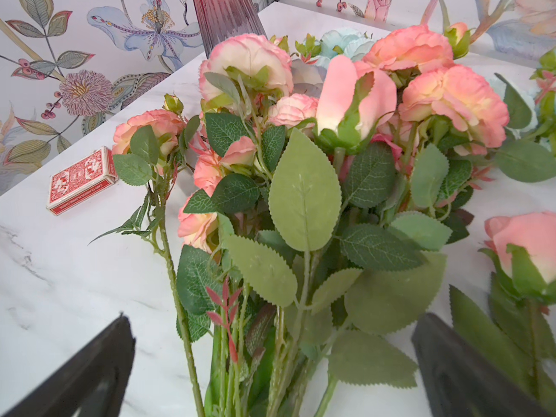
Up or down from the gripper's aim in the wrist cam: how far to the vase at pixel x=226, y=12?
9.9 cm up

What's the approach-axis offset to the red card box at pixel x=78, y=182 from the fingertips?
Around 29.4 cm

Along the approach axis only, how far from the fingertips to the vase at pixel x=226, y=12?
Around 36.5 cm

